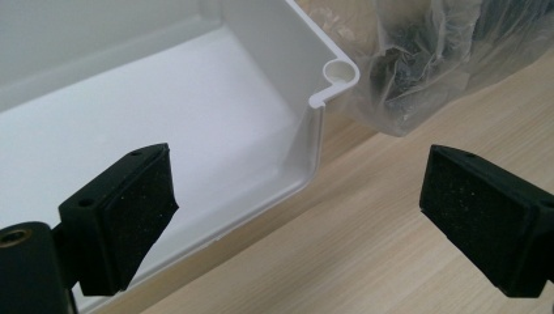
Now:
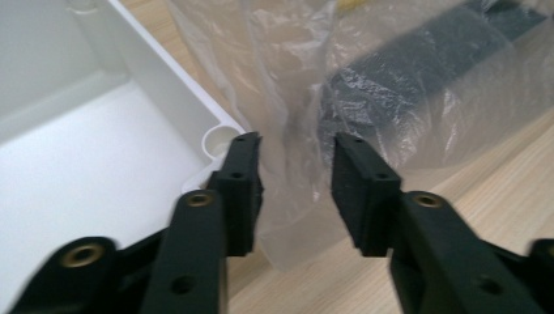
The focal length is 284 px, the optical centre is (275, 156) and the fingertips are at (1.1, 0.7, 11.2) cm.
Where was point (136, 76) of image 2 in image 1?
[230, 22]
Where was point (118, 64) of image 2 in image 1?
[216, 10]
